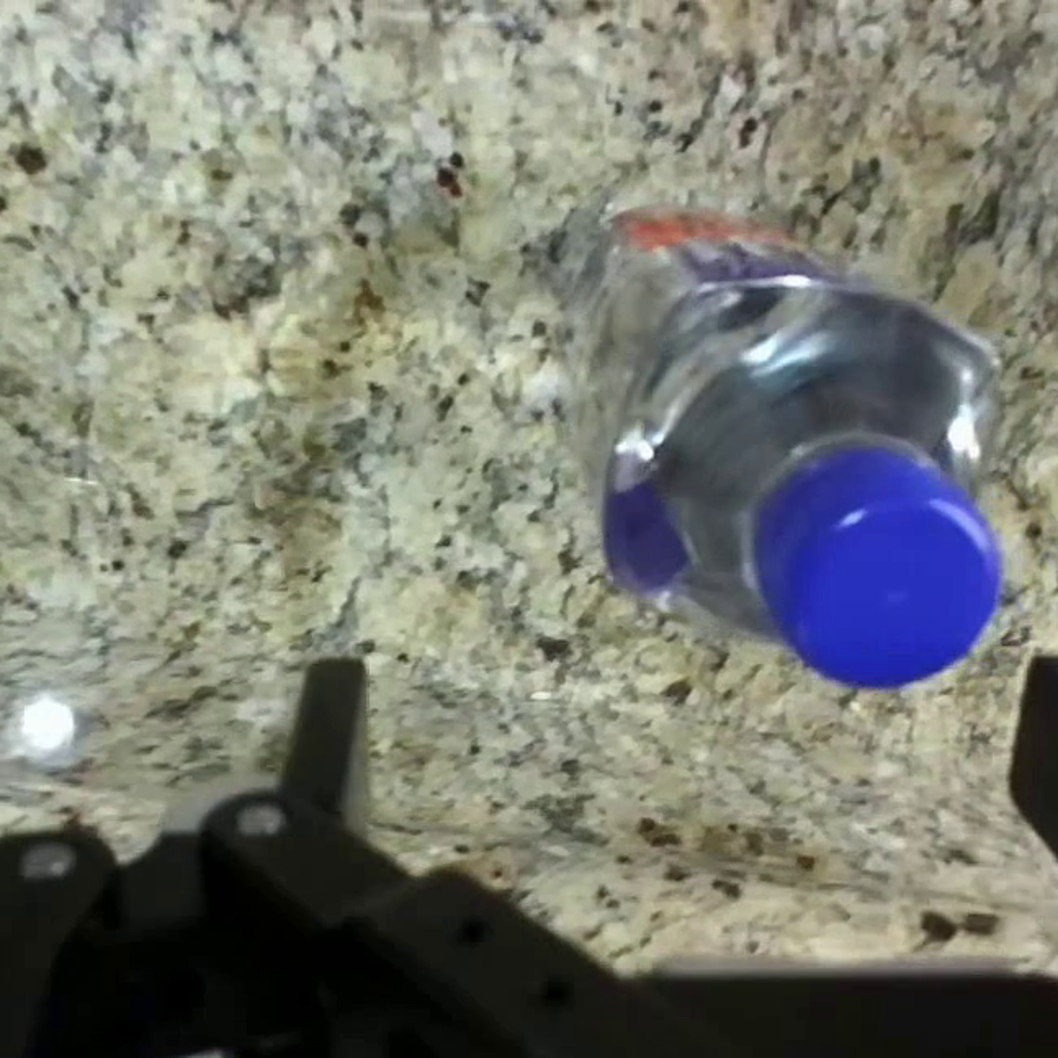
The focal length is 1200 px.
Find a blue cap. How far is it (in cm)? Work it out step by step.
Pixel: (872, 537)
Opposite edges: (812, 462), (939, 670)
Apparent size = sqrt((939 - 812)**2 + (670 - 462)**2) = 244 px
Actual size ~ 3.3 cm
Depth = focal length * actual size / apparent size = 1200 * 3.3 / 244 = 16.2 cm
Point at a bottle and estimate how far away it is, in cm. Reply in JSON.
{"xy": [777, 390], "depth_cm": 18.5}
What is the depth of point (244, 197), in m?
0.308
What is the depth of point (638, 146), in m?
0.304
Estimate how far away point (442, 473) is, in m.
0.338
